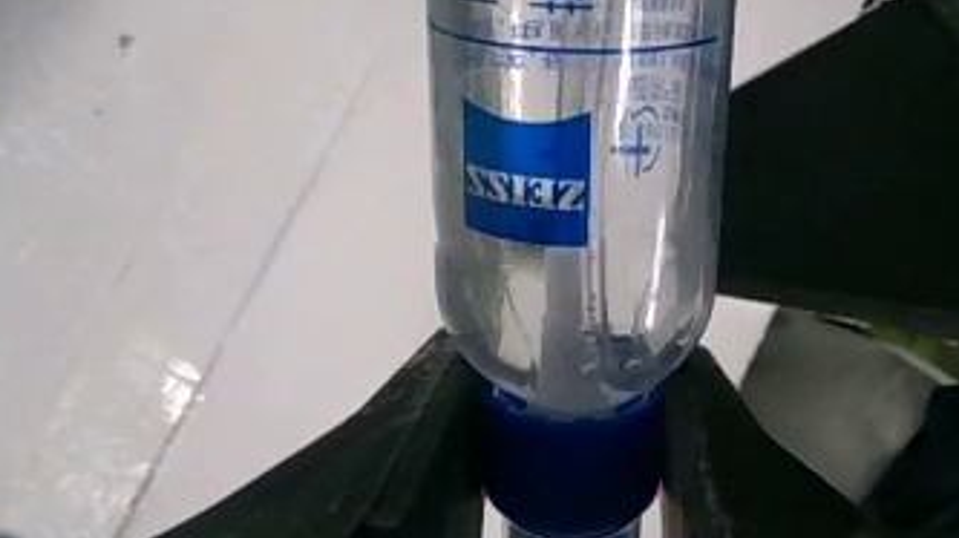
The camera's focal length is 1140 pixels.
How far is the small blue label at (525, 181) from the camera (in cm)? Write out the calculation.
Real span ≈ 1.2 cm
Edges: (523, 239), (528, 124)
Span in the image = √((528 − 523)² + (239 − 124)²) = 115 px
Distance from the camera = focal length × real span ÷ span in the image = 1140 × 1.2 ÷ 115 = 11.9 cm
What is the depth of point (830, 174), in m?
0.157
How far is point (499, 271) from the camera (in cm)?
11.9
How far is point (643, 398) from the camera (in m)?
0.127
